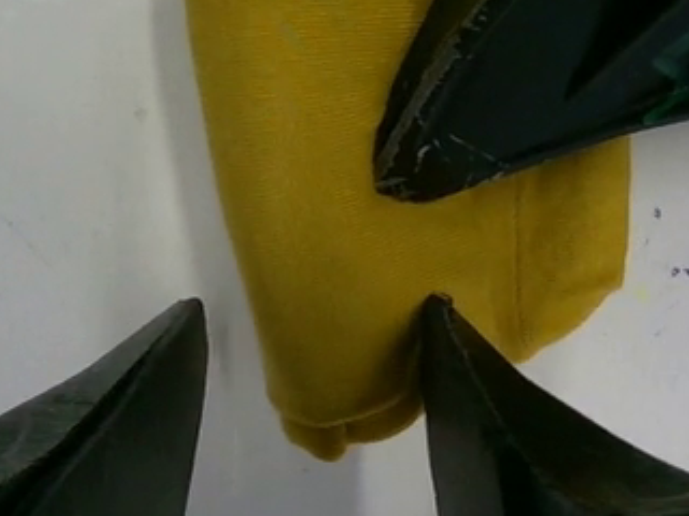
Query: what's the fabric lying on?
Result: The fabric is lying on a white surface.
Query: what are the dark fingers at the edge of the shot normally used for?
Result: gripping and picking things up
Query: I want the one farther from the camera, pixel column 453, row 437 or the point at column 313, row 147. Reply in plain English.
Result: For pixel column 453, row 437 versus the point at column 313, row 147, the deeper object is the point at column 313, row 147.
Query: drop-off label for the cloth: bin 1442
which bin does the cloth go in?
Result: The cloth goes in bin 1442.
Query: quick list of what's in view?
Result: yellow cloth, black gripper fingers, white surface
